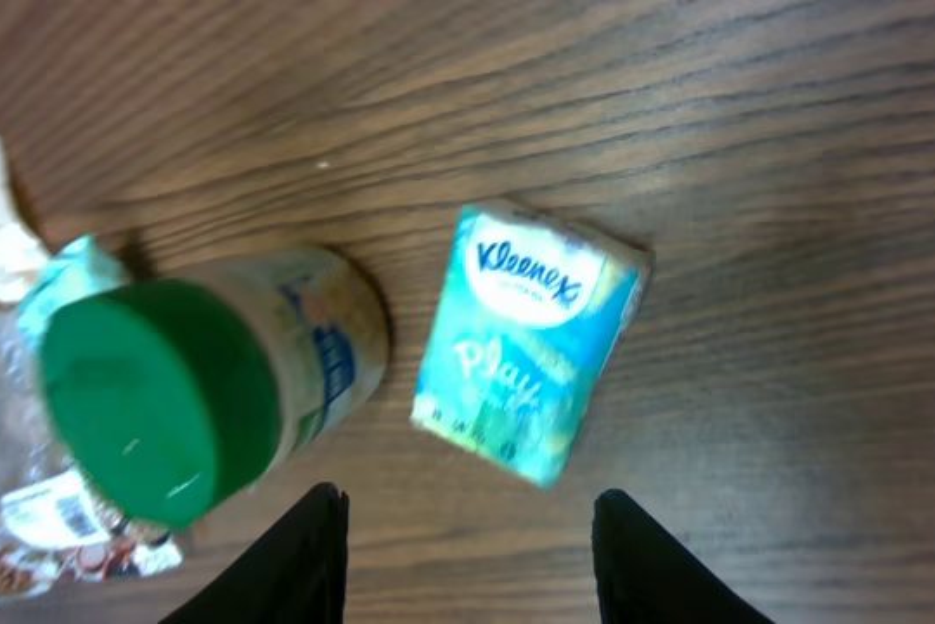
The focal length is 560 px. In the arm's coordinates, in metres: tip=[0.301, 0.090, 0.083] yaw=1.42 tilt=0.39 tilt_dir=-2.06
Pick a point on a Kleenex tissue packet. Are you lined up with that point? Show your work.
Kleenex tissue packet: pixel (546, 279)
Going straight down, the gripper lands at: (571, 372)
Offset right in the image ≈ -0.008 m
Offset up in the image ≈ 0.024 m
Image right, in the arm's axes = (cos(yaw), sin(yaw)) = (cos(1.42), sin(1.42)) = (0.150, 0.989)
Image up, in the arm's axes = (-sin(yaw), cos(yaw)) = (-0.989, 0.150)
Move = offset right × image right + offset up × image up = -0.008 × (0.150, 0.989) + 0.024 × (-0.989, 0.150) = (-0.025, -0.004) m
Target = tip + move = (0.301, 0.090) + (-0.025, -0.004) = (0.276, 0.086) m
Distance to move = √((-0.025)² + (-0.004)²) = 0.025 m
Lined up (within 0.02 m)? 0.025 ≥ 0.02, so no
